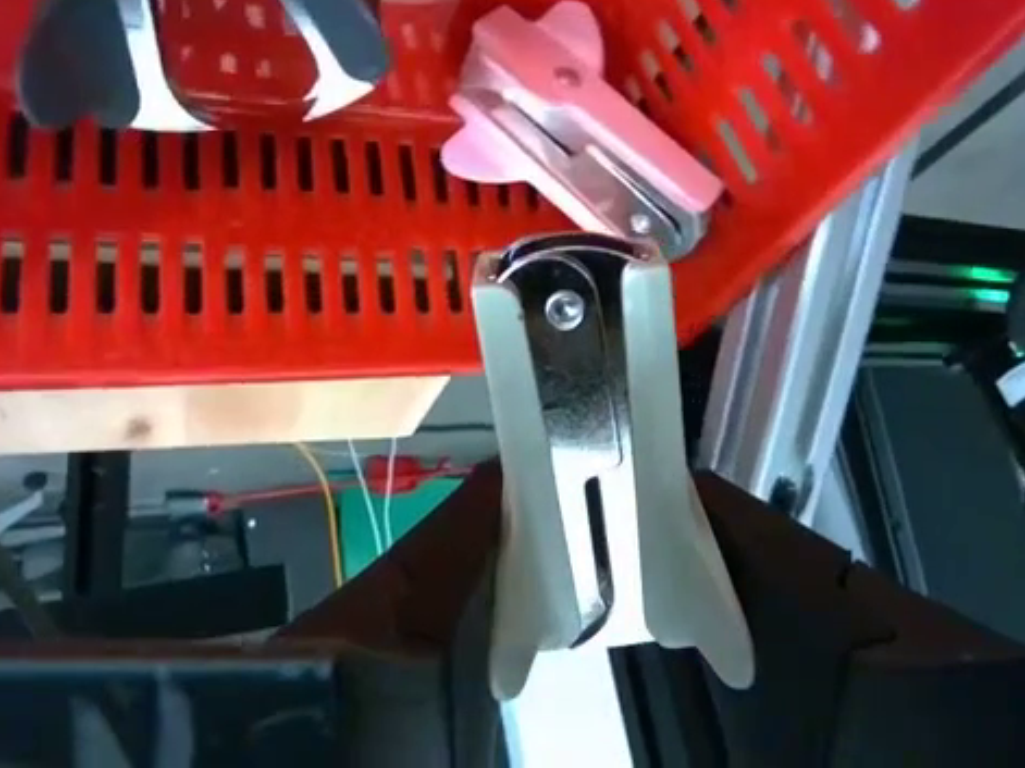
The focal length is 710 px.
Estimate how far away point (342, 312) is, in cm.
13.8
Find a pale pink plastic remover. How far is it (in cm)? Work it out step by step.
Position in the image: (553, 116)
Opposite edges: (462, 66), (704, 166)
Span in the image = √((704 − 462)² + (166 − 66)²) = 262 px
Real span ≈ 5.2 cm
Distance = focal length × real span / span in the image = 710 × 5.2 / 262 = 14.1 cm
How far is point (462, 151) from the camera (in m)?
0.147
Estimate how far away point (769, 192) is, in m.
0.119
